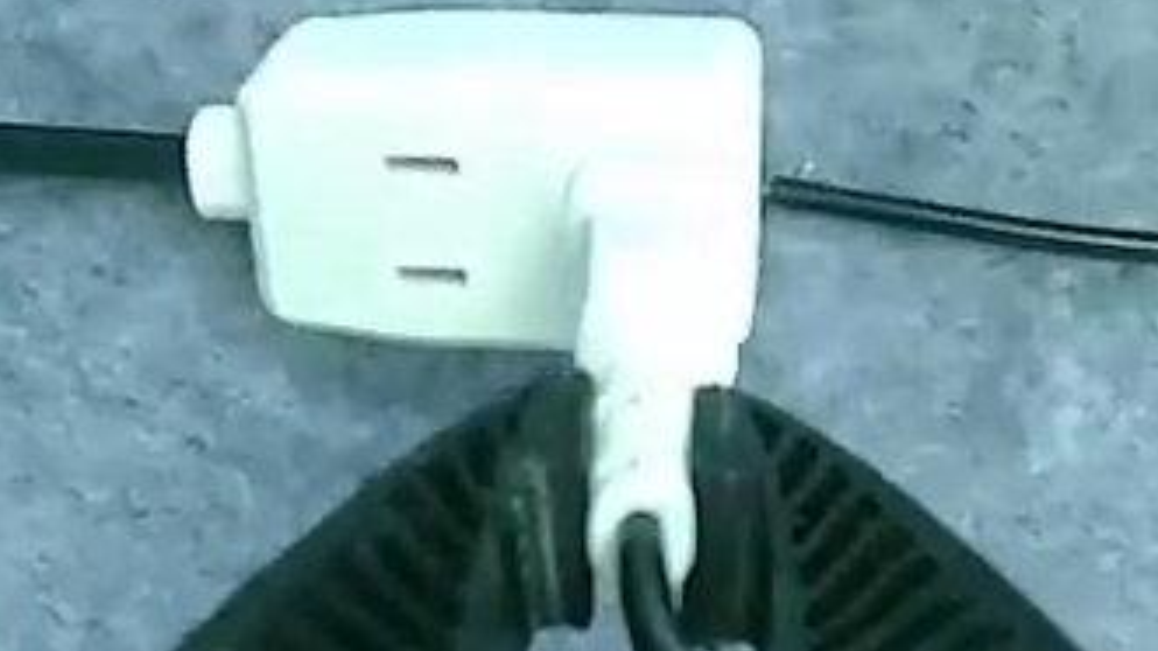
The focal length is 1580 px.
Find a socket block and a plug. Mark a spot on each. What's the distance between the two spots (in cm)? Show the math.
Socket block: pixel (470, 166), depth ≈ 14.4 cm
Plug: pixel (655, 306), depth ≈ 13.2 cm
Difference in the image plane ≈ 2.1 cm
Depth difference = 14.4 − 13.2 = 1.2 cm
Total distance = √(difference in the image plane² + depth difference²) = √(2.1² + 1.2²) = 2.4 cm
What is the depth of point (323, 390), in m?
0.18
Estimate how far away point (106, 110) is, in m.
0.17
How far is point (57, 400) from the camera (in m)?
0.18
